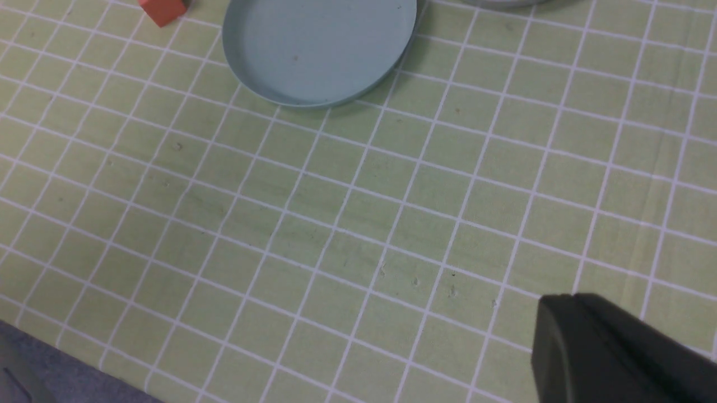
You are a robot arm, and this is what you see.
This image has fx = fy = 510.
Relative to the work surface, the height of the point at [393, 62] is 0.7 in.
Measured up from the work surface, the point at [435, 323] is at 0.0 in.
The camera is 15.6 in above the work surface.
